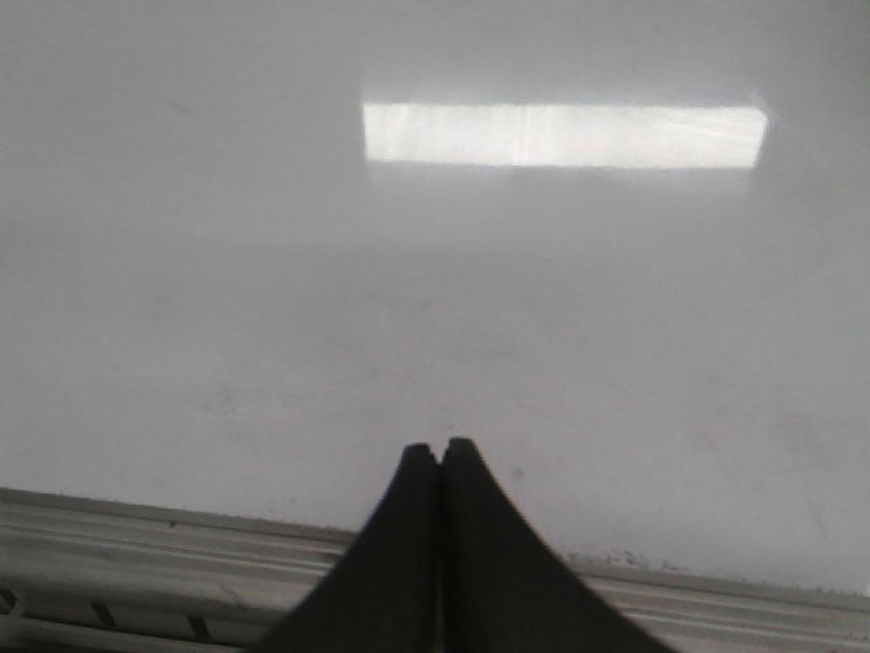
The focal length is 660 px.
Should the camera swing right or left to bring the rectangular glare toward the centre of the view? Right
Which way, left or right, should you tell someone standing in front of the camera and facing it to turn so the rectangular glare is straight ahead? Left
